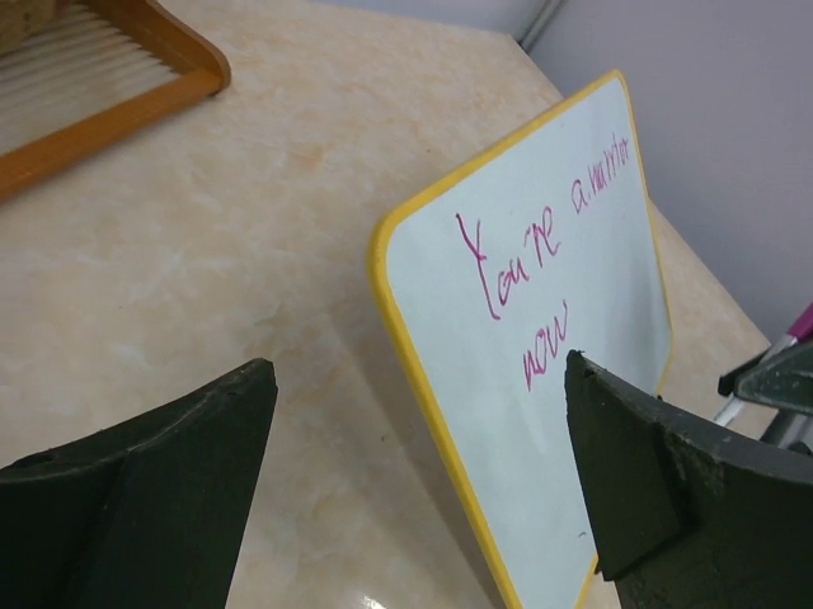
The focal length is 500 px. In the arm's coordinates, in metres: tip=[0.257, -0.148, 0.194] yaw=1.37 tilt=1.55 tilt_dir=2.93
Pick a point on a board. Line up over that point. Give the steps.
Board: at (521, 263)
Where the gripper would land: (278, 518)
Error right in the image ≈ 0.077 m
Error up in the image ≈ 0.103 m
Image right, in the arm's axes = (cos(yaw), sin(yaw)) = (cos(1.37), sin(1.37)) = (0.199, 0.980)
Image up, in the arm's axes = (-sin(yaw), cos(yaw)) = (-0.980, 0.199)
Move = error right · image right + error up · image up = 0.077 · (0.199, 0.980) + 0.103 · (-0.980, 0.199) = (-0.086, 0.096) m
Goal = tip + move = (0.257, -0.148) + (-0.086, 0.096) = (0.171, -0.052) m
Length of the move = √((-0.086)² + 0.096²) = 0.129 m
Lined up already (within 0.02 m)? 0.129 ≥ 0.02, so no
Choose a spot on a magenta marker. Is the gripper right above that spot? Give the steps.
Magenta marker: at (792, 339)
Where the gripper would land: (278, 518)
Error right in the image ≈ 0.281 m
Error up in the image ≈ 0.107 m
Image right, in the arm's axes = (cos(yaw), sin(yaw)) = (cos(1.37), sin(1.37)) = (0.199, 0.980)
Image up, in the arm's axes = (-sin(yaw), cos(yaw)) = (-0.980, 0.199)
Move = error right · image right + error up · image up = 0.281 · (0.199, 0.980) + 0.107 · (-0.980, 0.199) = (-0.049, 0.297) m
Goal = tip + move = (0.257, -0.148) + (-0.049, 0.297) = (0.208, 0.149) m
Length of the move = √((-0.049)² + 0.297²) = 0.301 m
Lined up (within 0.02 m)? 0.301 ≥ 0.02, so no
